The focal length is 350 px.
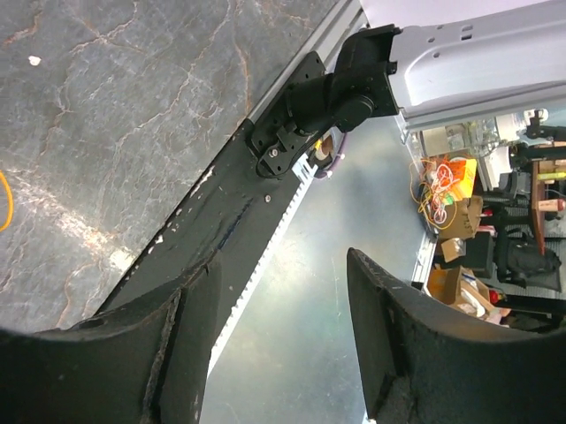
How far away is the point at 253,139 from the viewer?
0.39 metres

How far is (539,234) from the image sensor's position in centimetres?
287.3

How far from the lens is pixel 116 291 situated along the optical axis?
0.28m

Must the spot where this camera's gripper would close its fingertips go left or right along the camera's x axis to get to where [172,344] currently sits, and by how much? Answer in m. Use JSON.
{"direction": "left", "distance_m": 0.026}

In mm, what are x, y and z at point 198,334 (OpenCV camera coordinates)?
(-28, 38, 107)

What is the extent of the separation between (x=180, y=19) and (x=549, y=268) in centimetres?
378.4

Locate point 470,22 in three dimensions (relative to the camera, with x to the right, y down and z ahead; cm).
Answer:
(16.3, -17.1, 30.7)

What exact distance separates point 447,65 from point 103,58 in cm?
29.4

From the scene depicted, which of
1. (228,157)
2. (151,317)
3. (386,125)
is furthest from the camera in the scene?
(386,125)

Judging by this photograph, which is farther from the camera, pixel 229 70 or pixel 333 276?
pixel 333 276

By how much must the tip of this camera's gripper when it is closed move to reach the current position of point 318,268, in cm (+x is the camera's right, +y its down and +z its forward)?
(4.4, 5.8, 33.1)

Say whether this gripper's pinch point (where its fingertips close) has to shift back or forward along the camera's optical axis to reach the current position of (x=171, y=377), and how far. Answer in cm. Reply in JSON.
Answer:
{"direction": "back", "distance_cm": 6.6}

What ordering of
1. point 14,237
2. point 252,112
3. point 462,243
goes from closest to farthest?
point 14,237, point 252,112, point 462,243

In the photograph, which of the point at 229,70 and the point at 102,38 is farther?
the point at 229,70

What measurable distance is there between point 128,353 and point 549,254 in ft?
12.81

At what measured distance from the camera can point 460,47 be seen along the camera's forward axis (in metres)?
0.30

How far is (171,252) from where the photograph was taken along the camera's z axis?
0.31 m

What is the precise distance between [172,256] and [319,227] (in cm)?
22.7

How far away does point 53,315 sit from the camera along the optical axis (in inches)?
9.55

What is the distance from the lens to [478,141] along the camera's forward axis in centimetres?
72.0

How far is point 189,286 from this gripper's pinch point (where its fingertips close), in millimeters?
56

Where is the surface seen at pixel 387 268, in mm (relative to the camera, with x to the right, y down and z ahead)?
(184, 104, 643)

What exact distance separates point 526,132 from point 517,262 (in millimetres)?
2625

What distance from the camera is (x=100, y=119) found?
0.892 ft

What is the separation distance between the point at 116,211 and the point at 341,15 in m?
0.49

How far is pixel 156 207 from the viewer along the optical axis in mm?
306

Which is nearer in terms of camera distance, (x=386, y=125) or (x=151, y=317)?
(x=151, y=317)
